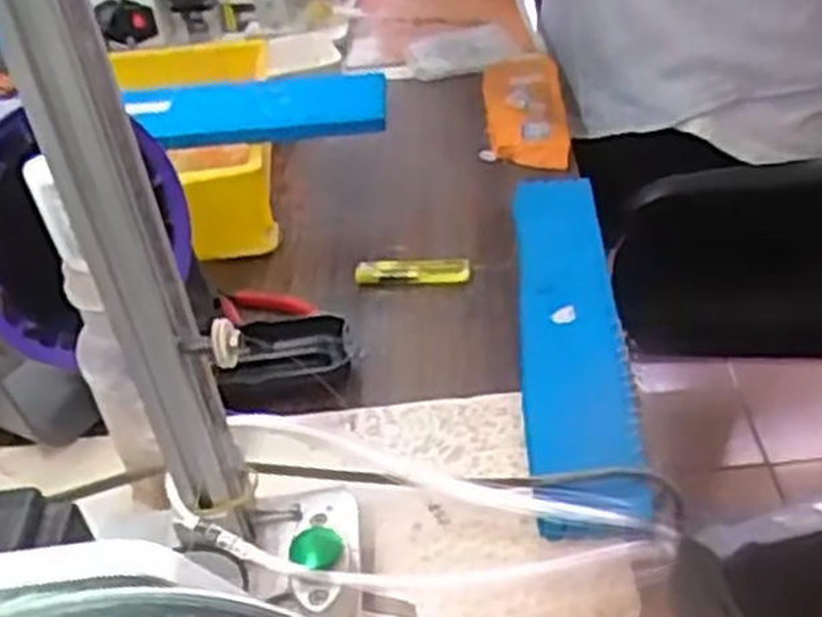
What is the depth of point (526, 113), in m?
0.856
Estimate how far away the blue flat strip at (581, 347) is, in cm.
61.6
